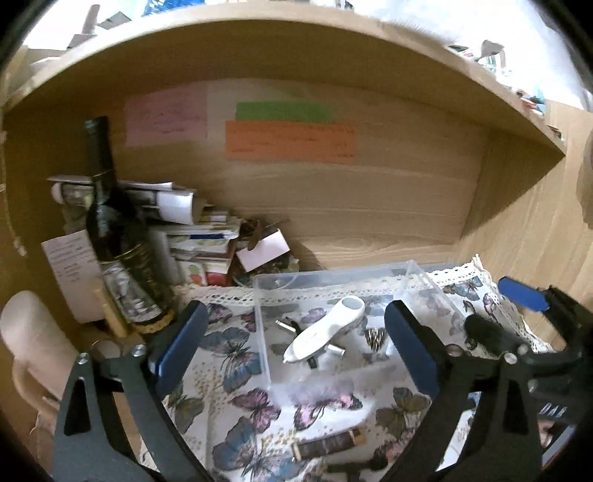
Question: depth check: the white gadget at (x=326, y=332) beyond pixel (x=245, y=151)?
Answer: No

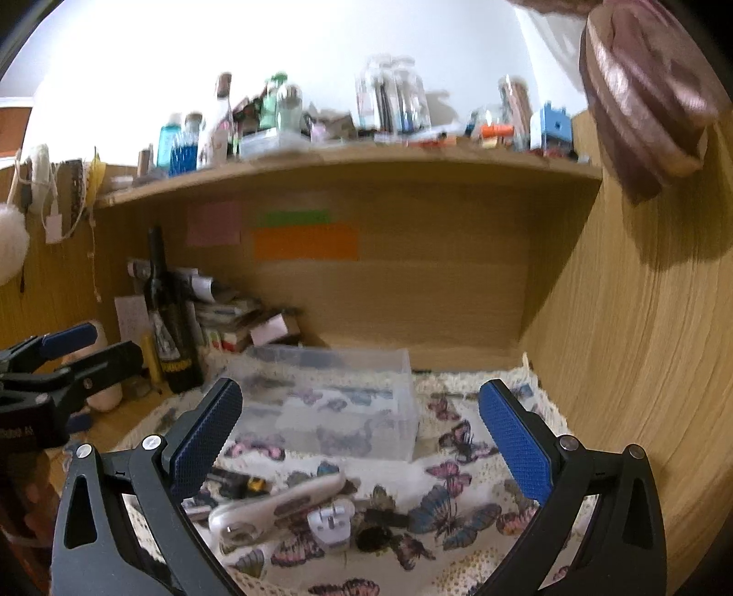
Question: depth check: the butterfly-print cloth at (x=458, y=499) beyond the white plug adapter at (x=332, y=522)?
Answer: Yes

